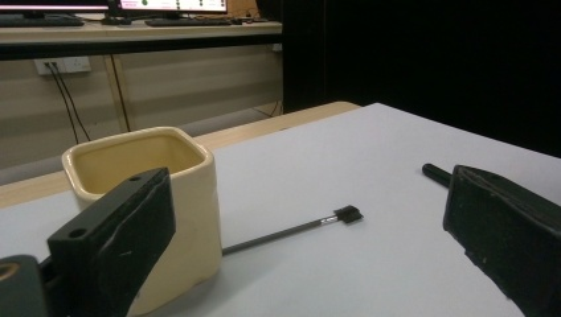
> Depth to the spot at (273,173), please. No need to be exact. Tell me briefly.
382 mm or so.
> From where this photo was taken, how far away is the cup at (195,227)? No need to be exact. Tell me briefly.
Approximately 196 mm.
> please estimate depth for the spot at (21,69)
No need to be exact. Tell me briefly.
The camera is 1034 mm from the spot at (21,69).
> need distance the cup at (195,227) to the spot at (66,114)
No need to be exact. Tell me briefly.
About 1301 mm, straight-line.
